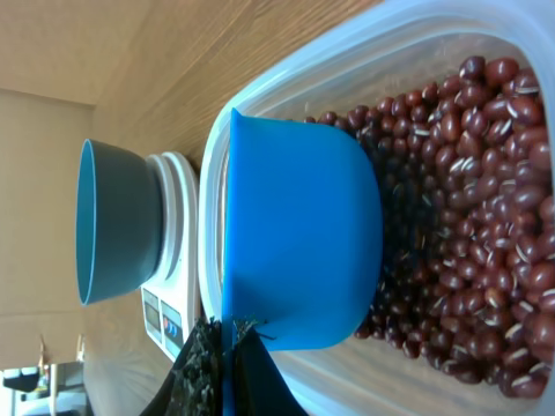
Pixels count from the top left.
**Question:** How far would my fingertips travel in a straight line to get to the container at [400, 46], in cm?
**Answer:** 9.0 centimeters

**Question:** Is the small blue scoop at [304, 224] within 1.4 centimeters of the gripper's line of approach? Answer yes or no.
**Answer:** No

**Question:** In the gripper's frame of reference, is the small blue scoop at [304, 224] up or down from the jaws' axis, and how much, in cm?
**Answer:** 2.2 centimeters up

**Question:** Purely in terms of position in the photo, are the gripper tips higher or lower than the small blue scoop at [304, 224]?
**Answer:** Lower

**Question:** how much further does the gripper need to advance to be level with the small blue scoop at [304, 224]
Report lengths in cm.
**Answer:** 2.3 centimeters

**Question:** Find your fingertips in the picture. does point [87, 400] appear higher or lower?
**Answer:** Lower

